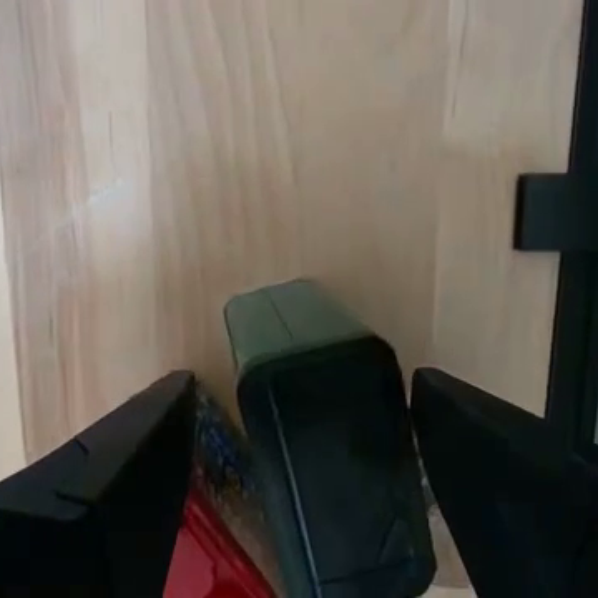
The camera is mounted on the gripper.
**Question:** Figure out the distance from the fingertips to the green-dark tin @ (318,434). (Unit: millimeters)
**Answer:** 12mm

